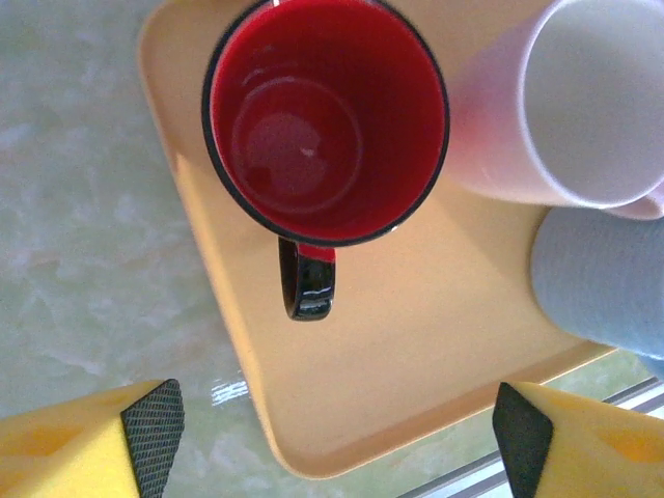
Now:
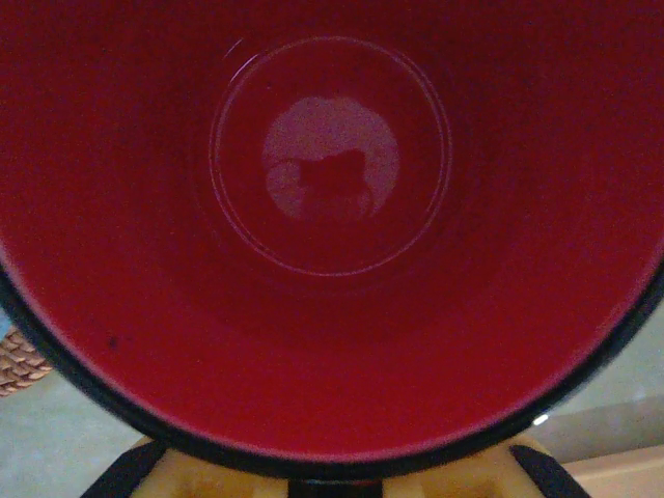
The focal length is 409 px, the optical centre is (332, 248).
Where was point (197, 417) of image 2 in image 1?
on the gripper
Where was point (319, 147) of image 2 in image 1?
out of view
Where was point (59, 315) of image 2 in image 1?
on the gripper
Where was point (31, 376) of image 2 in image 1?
out of view
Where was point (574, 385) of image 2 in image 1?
on the gripper
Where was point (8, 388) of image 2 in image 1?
out of view
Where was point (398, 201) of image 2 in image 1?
out of view
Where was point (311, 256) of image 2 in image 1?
out of view
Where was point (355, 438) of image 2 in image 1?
on the gripper
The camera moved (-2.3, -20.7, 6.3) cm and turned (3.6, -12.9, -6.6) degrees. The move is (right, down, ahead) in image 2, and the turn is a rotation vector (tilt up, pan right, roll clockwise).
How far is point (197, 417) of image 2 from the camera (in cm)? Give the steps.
Same point in image 1: it moves with the camera, so can't triangulate
Depth by eye ≈ 5.1 cm
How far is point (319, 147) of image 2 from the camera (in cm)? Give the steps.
Same point in image 1: out of view, so can't triangulate
Depth by eye ≈ 12.8 cm
